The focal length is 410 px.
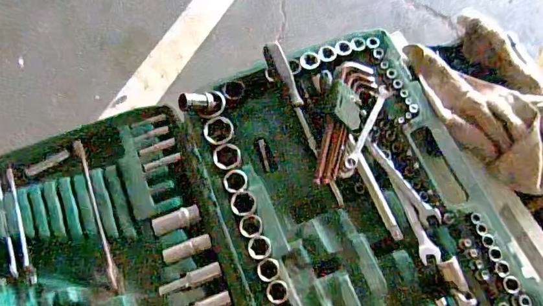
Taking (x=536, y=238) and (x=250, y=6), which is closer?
(x=536, y=238)

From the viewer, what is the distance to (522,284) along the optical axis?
1.521 feet

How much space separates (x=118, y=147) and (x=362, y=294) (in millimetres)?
355

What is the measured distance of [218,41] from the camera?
1445 millimetres

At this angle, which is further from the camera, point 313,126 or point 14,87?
point 14,87

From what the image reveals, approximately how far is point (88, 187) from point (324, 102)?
12.57 inches

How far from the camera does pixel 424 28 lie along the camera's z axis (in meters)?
1.451

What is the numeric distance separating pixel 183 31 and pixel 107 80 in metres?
0.329

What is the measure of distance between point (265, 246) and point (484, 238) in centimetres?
25.7

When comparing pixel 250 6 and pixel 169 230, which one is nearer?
pixel 169 230

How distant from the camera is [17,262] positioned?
19.06 inches

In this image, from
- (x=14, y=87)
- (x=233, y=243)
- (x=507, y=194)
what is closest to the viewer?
(x=233, y=243)

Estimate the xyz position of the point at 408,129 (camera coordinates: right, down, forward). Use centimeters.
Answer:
(17.9, -3.1, 53.3)

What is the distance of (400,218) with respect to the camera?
19.70 inches

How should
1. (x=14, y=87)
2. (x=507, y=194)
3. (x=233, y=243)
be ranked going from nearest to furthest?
1. (x=233, y=243)
2. (x=507, y=194)
3. (x=14, y=87)

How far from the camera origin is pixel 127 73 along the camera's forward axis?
149.0 centimetres

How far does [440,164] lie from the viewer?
52.1 cm

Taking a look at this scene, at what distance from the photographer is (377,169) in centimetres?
52.1

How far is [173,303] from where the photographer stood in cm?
47.2

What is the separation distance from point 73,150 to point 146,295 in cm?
21.0

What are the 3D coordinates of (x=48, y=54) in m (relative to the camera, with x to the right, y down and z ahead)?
(-0.791, -0.348, 1.447)

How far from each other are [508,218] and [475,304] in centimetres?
13.5

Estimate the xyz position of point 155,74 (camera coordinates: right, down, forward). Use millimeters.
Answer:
(-399, -270, 1410)
